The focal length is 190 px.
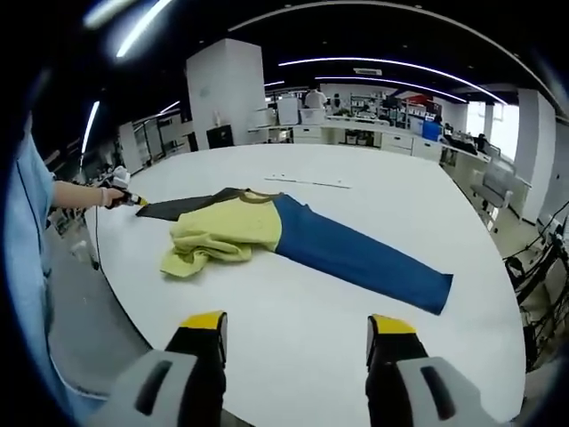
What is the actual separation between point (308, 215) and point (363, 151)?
71.7cm

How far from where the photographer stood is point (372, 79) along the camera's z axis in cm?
436.7

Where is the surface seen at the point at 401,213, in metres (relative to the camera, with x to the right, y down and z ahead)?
(0.264, -0.036, 0.406)

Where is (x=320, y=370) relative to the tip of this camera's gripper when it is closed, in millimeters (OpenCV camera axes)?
(19, 105, 38)

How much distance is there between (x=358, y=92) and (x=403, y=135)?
465.1cm

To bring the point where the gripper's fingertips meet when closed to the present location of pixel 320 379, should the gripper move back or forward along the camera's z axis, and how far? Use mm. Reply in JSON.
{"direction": "forward", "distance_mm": 28}

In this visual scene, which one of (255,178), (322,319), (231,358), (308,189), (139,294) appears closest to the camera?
(231,358)

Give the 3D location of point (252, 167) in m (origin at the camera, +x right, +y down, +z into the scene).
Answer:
(-0.180, -0.261, 0.772)

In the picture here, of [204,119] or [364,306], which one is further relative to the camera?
[204,119]

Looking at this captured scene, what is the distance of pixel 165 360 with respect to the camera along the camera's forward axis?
48 millimetres

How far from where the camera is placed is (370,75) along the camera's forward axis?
4.25m

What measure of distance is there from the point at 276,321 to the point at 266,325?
14 mm

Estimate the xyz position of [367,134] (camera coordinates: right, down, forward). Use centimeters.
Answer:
(188.9, -237.9, 411.8)

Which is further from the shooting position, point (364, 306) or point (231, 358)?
point (364, 306)

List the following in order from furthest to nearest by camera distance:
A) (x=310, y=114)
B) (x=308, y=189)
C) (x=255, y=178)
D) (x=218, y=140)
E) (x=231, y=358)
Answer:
(x=218, y=140), (x=310, y=114), (x=255, y=178), (x=308, y=189), (x=231, y=358)

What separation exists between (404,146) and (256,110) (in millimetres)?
2074

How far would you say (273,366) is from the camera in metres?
0.17

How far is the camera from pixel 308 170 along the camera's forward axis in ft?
2.23

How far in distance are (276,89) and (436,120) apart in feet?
16.12

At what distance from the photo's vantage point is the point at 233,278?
0.29 meters

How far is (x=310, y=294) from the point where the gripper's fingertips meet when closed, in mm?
135

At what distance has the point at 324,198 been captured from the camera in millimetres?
484

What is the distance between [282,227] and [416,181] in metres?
0.54

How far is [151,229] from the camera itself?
44.0 centimetres

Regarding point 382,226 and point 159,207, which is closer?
point 382,226

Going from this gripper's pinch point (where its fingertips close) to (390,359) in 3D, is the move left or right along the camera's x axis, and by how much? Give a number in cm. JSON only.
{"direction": "right", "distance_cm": 2.9}

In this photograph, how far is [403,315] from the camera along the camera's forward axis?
0.21 metres
